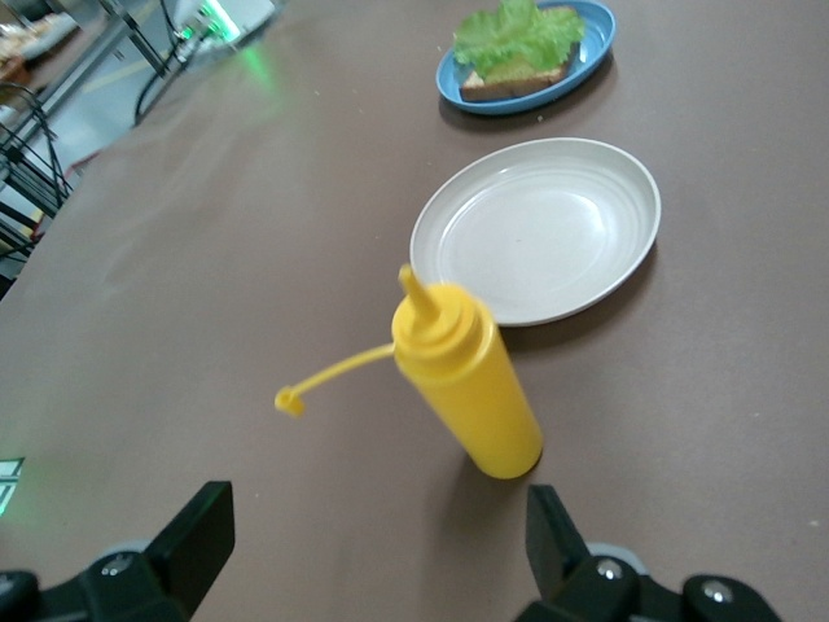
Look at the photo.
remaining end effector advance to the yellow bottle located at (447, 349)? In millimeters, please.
Approx. 47 mm.
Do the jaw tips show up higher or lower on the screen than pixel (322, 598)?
The jaw tips are higher in the shot.
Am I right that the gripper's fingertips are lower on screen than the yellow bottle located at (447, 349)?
Yes.
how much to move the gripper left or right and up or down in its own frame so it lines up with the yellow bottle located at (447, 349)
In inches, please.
It's 0.9 in to the right and 1.6 in up in the gripper's frame.
